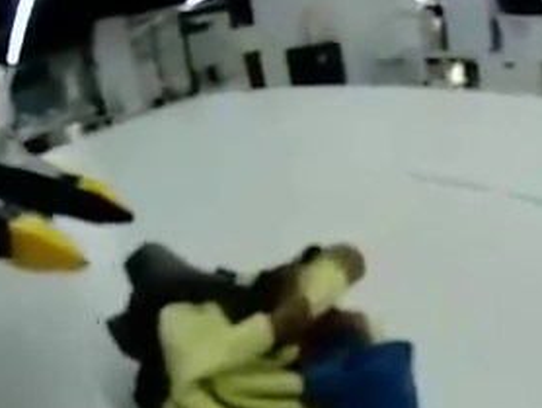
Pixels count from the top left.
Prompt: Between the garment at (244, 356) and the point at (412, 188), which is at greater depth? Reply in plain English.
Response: It's the point at (412, 188).

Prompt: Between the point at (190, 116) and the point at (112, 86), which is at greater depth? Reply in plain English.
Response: It's the point at (112, 86).

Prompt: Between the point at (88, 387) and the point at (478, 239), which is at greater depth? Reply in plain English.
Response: It's the point at (478, 239).

